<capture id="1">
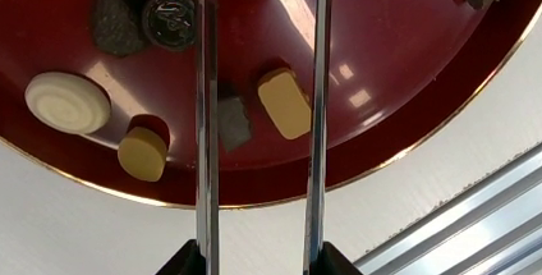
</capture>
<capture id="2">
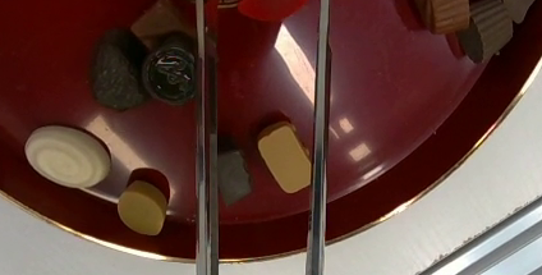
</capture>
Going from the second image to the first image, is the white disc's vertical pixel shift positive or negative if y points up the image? positive
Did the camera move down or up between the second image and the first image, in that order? down
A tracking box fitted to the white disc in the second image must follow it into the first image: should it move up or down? up
